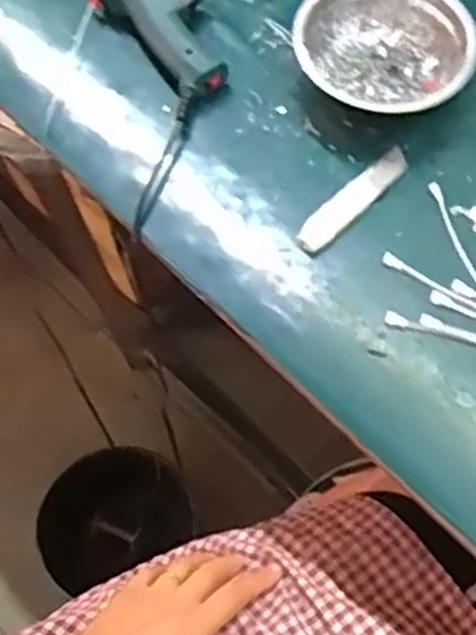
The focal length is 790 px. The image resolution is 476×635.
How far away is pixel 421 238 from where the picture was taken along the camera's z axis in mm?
537

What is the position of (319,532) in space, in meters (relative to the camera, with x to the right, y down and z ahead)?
(0.062, 0.164, 0.598)

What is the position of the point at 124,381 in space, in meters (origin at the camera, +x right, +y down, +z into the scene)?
(-0.176, 0.100, 1.242)

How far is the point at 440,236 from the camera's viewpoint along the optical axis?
0.537 meters

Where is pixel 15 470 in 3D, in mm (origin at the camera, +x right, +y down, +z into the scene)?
(-338, 233, 1213)

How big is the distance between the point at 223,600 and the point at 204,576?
0.029m

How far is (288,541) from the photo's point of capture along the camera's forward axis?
0.596 meters

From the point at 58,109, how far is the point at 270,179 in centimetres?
16.6

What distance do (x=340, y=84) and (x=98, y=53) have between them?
193 millimetres

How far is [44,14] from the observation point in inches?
25.85

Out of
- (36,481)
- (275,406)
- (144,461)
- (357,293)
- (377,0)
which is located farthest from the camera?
(275,406)

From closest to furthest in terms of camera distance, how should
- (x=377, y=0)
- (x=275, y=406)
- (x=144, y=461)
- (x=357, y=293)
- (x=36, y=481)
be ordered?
(x=357, y=293), (x=377, y=0), (x=144, y=461), (x=36, y=481), (x=275, y=406)

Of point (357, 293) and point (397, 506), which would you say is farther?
point (397, 506)

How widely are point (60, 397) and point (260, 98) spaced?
757 millimetres

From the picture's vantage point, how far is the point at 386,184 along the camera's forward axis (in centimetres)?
55.9

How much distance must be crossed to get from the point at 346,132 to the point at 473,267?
136mm

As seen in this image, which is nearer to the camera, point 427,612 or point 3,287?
point 427,612

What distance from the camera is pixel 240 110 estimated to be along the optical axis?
0.588m

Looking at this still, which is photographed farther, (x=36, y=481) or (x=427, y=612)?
(x=36, y=481)

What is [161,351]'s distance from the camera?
4.236ft

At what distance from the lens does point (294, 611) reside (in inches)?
21.73

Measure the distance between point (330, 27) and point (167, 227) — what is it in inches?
7.93

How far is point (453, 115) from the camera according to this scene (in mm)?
584
